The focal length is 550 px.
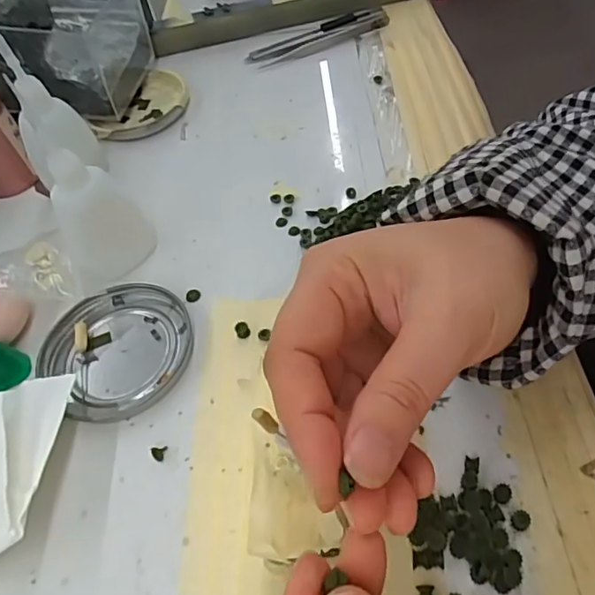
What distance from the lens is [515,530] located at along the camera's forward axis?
0.764 feet

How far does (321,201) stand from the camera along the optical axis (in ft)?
1.173

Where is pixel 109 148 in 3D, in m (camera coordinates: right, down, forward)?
(-0.136, -0.110, 0.415)

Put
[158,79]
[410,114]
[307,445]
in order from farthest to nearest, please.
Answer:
[158,79], [410,114], [307,445]

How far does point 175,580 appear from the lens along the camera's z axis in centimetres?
24.8

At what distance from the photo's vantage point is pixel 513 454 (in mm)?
250

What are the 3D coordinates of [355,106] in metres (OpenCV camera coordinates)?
(0.045, -0.148, 0.413)

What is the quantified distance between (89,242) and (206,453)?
0.139m

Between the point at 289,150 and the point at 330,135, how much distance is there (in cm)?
3.2

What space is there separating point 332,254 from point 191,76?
13.11 inches

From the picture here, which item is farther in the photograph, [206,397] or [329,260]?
[206,397]

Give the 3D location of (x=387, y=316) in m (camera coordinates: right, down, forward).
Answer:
(0.030, 0.006, 0.183)

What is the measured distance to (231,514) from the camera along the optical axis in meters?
0.260

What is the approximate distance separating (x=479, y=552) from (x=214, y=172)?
0.946 feet

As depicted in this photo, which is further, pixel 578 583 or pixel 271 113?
pixel 271 113

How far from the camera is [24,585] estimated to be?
0.848ft

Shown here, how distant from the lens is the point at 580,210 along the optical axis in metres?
0.229

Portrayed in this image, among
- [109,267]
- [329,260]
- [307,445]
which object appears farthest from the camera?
[109,267]

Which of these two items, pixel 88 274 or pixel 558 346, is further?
pixel 88 274

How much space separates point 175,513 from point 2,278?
161mm

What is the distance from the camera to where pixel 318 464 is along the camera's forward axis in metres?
0.149

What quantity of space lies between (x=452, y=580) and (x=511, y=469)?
54mm

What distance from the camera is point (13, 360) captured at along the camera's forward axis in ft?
1.032
